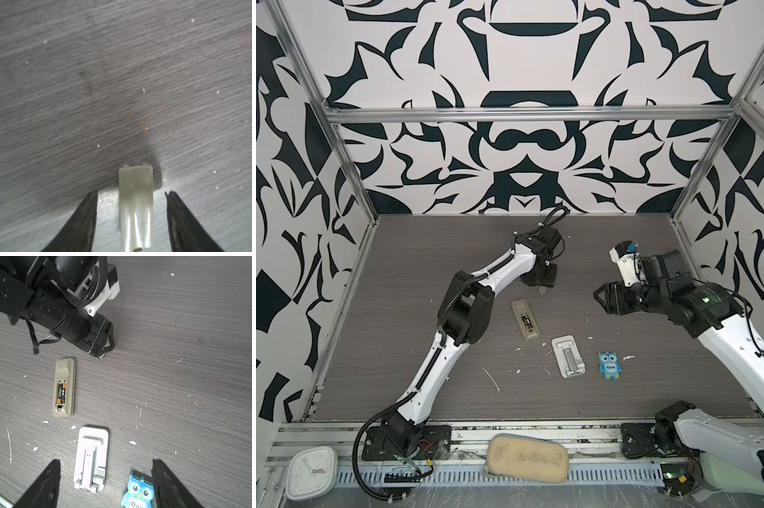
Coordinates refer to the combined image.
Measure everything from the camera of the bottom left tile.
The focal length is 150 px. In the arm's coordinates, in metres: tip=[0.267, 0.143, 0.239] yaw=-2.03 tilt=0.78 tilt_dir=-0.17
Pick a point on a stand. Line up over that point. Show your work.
Stand: at (91, 449)
Spot straight below the gripper: (135, 438)
Error right in the picture: about -0.086 m
Error up in the picture: about -0.019 m
Picture right, in the arm's axes = (cos(yaw), sin(yaw)) = (cos(-2.03), sin(-2.03)) = (-0.443, -0.896)
Picture up, in the arm's axes = (-sin(yaw), cos(yaw)) = (0.896, -0.443)
Move = error right * picture right + error up * picture up = -0.086 * (-0.443, -0.896) + (-0.019) * (0.896, -0.443) = (0.021, 0.085) m
New position = tip + move = (0.267, 0.143) + (0.021, 0.085) = (0.288, 0.228) m
Length of the move = sqrt(0.021^2 + 0.085^2) = 0.088 m
Lined up already (within 0.02 m)? 0.088 >= 0.02, so no
